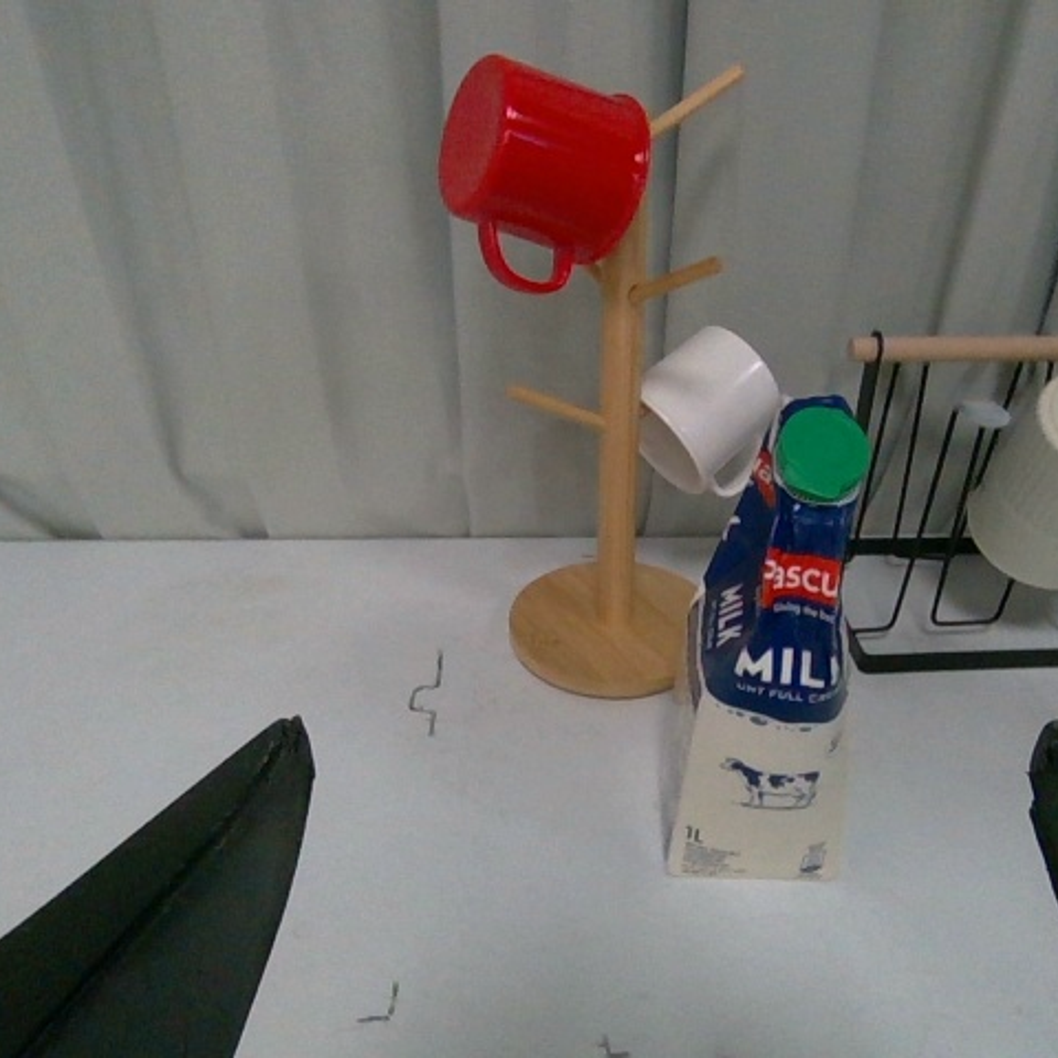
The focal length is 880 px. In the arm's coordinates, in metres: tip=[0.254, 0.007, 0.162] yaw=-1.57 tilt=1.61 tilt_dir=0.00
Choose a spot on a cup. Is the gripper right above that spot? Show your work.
Cup: at (543, 155)
Spot straight below the gripper: below the picture
Offset right in the picture ≈ -0.022 m
Offset up in the picture ≈ 0.306 m
Picture right, in the arm's axes = (cos(yaw), sin(yaw)) = (cos(-1.57), sin(-1.57)) = (0.001, -1.000)
Picture up, in the arm's axes = (-sin(yaw), cos(yaw)) = (1.000, 0.001)
Move = offset right × picture right + offset up × picture up = -0.022 × (0.001, -1.000) + 0.306 × (1.000, 0.001) = (0.306, 0.022) m
Goal = tip + move = (0.254, 0.007) + (0.306, 0.022) = (0.560, 0.029) m
Length of the move = √(0.306² + 0.022²) = 0.307 m
Lined up (within 0.02 m)? 0.307 ≥ 0.02, so no
